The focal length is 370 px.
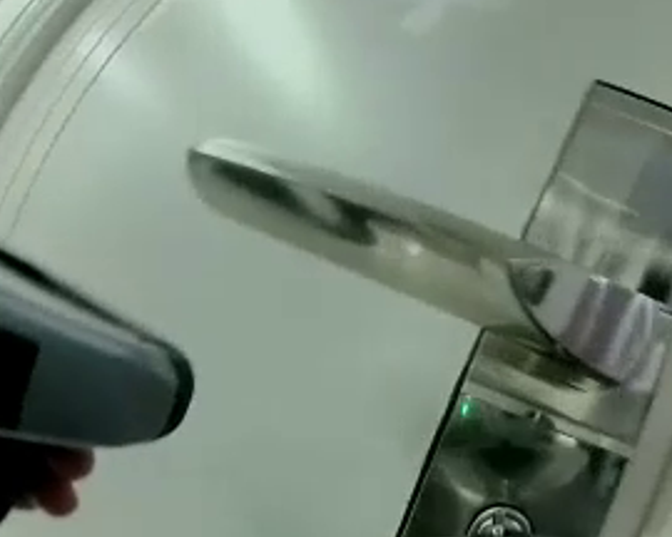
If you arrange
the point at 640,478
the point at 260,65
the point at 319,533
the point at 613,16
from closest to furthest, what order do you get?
the point at 640,478 → the point at 319,533 → the point at 613,16 → the point at 260,65

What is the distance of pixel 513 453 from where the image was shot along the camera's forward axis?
103 mm

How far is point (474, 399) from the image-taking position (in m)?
0.12

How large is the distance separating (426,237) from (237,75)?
23.3 centimetres

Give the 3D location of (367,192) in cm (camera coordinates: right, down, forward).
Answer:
(0.7, -1.7, 8.9)

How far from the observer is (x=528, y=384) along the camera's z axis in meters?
0.11

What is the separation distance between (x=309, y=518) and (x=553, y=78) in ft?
0.76

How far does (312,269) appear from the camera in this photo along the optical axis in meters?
0.18

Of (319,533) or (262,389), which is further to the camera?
(262,389)

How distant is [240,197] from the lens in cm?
10.9

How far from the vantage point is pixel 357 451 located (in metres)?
0.14

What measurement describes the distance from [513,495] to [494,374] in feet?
0.14

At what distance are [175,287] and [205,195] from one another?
0.11 meters

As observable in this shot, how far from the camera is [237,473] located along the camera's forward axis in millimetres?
160

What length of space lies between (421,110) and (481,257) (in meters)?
0.14

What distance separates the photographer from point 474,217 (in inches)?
5.99

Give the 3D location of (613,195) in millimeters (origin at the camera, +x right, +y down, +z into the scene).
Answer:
(106, -35, 124)

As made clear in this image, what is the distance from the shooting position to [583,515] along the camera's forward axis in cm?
8.5

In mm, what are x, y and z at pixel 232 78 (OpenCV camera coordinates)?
(-73, -124, 259)

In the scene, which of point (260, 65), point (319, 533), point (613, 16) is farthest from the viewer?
point (260, 65)

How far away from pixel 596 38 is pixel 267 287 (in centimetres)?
21.3

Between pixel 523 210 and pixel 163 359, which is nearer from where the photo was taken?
pixel 163 359

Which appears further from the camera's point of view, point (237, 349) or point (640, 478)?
point (237, 349)
